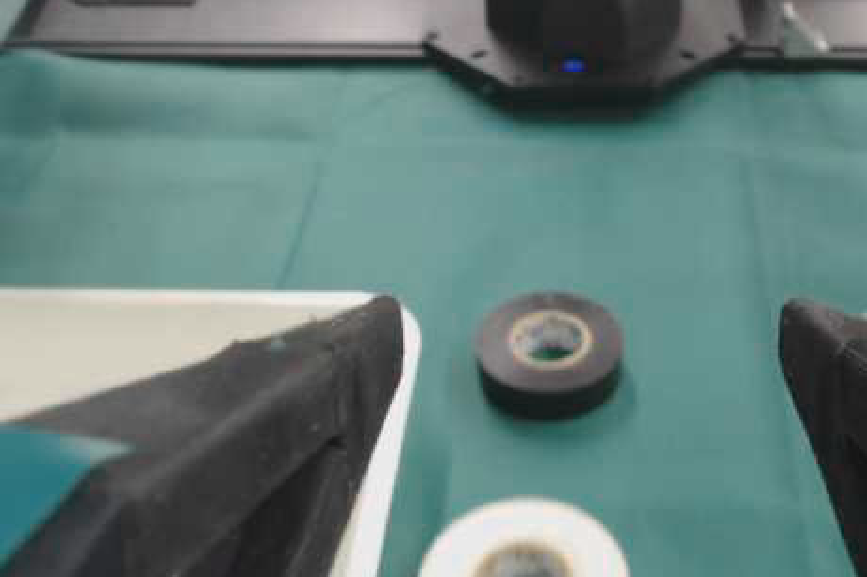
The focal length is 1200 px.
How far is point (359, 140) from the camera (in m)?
0.703
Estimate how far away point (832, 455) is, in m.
0.148
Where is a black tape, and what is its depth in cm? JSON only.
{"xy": [551, 349], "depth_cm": 55.5}
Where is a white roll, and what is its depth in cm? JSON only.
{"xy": [513, 542], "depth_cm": 45.4}
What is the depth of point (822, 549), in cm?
47.6
